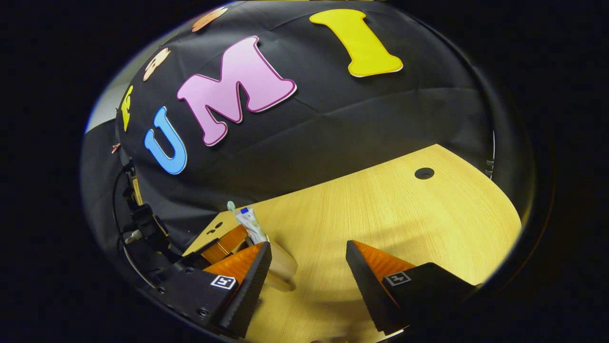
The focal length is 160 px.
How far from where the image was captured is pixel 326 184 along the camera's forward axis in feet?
1.737

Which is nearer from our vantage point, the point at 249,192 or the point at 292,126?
the point at 292,126

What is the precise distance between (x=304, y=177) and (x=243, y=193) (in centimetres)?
29.4

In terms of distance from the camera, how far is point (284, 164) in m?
0.502

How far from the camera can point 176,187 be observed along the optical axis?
2.147 feet

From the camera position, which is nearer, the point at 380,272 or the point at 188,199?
the point at 380,272

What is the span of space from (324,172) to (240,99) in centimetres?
38.2

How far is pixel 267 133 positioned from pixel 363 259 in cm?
43.1

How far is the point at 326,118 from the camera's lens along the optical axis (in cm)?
38.9

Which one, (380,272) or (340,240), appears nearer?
(380,272)

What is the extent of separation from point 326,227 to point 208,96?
55.9cm

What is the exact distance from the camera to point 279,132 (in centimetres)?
42.7

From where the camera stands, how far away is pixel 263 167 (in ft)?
1.705

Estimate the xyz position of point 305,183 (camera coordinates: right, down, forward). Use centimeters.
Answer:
(0.0, 3.2, 55.1)

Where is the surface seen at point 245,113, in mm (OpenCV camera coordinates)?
(-177, -208, 395)

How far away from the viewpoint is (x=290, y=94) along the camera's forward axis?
13.99 inches

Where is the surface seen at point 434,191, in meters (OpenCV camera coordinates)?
(0.275, 0.038, 0.237)

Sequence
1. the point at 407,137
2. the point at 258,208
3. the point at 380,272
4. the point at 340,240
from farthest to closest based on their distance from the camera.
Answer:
1. the point at 258,208
2. the point at 407,137
3. the point at 340,240
4. the point at 380,272

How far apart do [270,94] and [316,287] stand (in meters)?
0.510

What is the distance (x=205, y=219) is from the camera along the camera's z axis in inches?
32.56

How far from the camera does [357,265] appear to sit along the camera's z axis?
98mm

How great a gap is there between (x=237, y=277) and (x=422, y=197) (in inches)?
13.35

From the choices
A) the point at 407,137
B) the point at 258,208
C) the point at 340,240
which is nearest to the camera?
the point at 340,240
